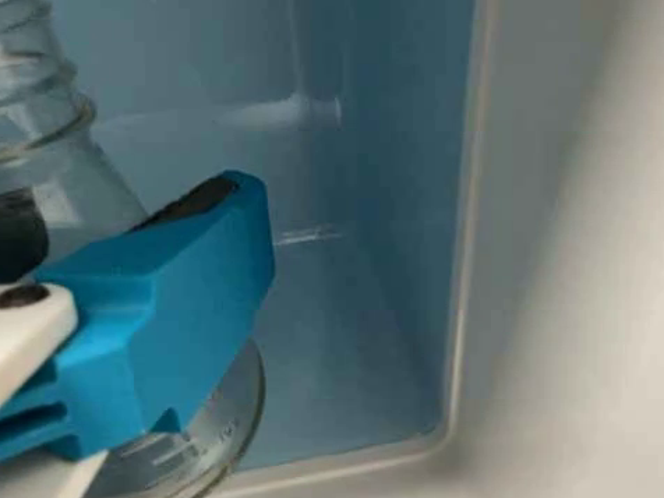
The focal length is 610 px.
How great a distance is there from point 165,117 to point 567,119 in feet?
0.621

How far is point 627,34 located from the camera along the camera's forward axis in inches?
3.35

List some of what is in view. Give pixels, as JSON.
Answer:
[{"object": "flask", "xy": [9, 112]}]

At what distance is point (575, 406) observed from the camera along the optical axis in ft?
0.356

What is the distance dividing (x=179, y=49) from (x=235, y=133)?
0.039 meters

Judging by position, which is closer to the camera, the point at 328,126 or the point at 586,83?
the point at 586,83

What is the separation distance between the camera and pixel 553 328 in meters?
0.112

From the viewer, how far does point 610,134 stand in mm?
91

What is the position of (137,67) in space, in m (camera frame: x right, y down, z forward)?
(-0.075, -0.070, 0.241)

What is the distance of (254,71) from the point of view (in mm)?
249

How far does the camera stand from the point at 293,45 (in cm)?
24.4

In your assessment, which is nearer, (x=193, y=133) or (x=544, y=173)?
(x=544, y=173)

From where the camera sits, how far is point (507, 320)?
12.9 cm

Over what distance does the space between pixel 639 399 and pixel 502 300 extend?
0.132 feet

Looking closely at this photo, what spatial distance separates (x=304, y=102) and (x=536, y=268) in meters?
0.164

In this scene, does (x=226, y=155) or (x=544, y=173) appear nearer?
(x=544, y=173)

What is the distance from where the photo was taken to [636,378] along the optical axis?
3.66 inches

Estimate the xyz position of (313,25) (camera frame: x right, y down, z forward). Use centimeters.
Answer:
(-0.7, -8.7, 24.0)
